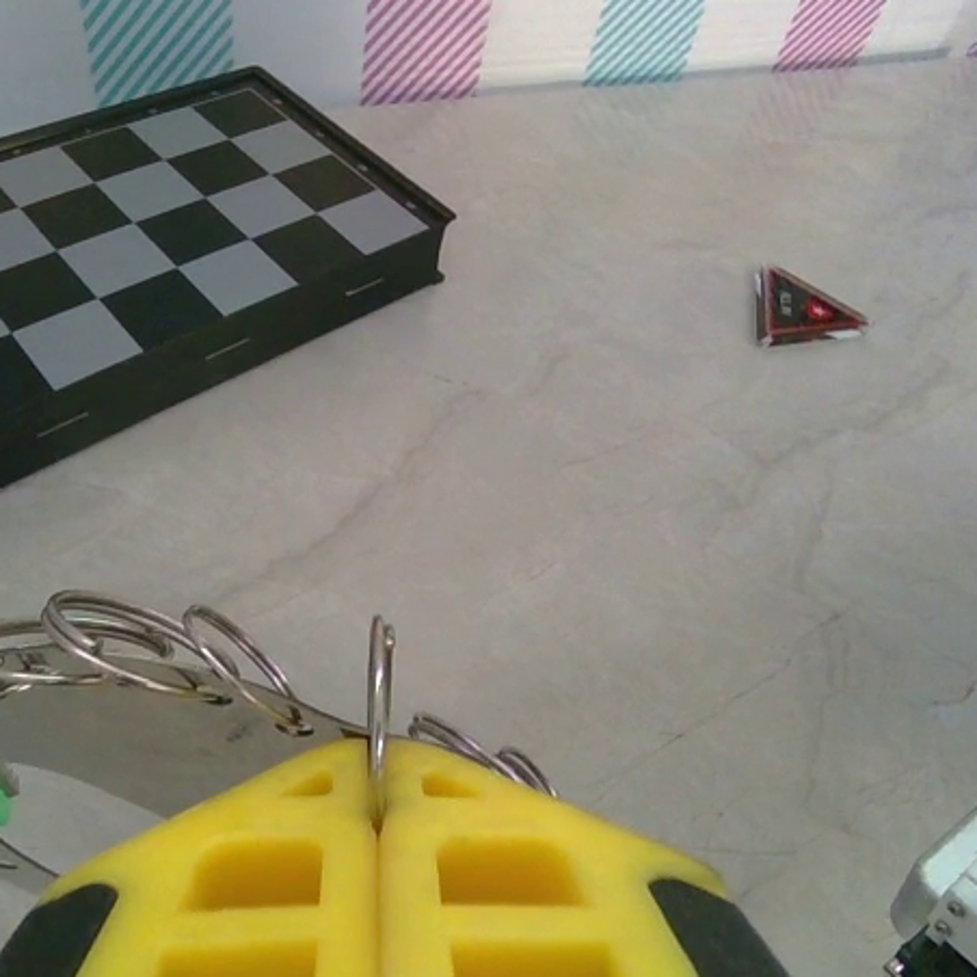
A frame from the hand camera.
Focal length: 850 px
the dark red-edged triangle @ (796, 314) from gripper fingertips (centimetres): 45
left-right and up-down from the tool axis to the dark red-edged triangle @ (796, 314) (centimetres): right by 23; down by 5
